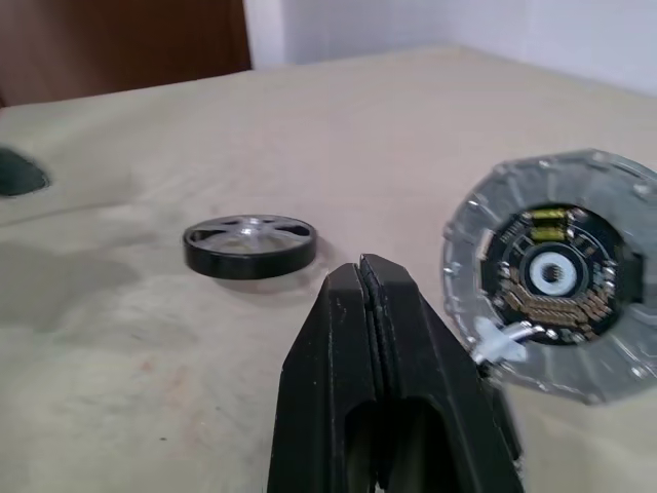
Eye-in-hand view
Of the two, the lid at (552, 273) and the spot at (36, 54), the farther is the spot at (36, 54).
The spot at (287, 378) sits 0.06 m from the camera.
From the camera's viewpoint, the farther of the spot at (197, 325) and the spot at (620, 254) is the spot at (197, 325).
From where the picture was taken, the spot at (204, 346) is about 0.22 m away.
